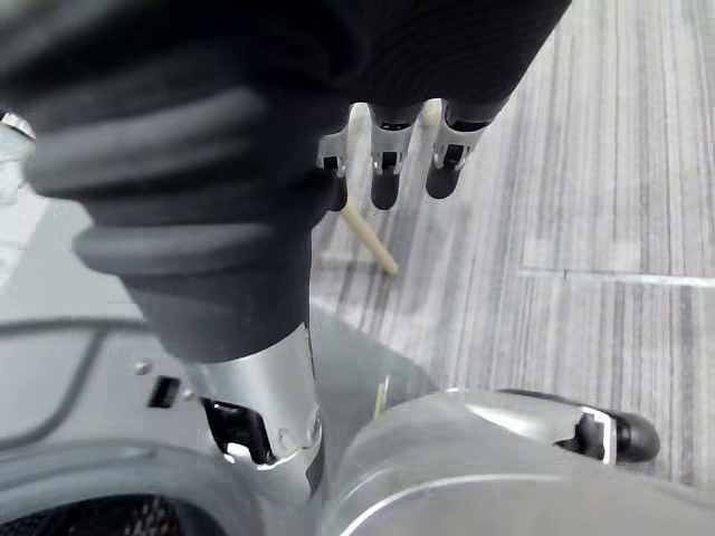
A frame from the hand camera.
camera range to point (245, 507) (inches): 9.3
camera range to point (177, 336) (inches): 2.3
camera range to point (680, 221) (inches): 18.4
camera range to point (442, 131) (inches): 5.2
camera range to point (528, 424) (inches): 7.4
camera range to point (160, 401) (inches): 7.7
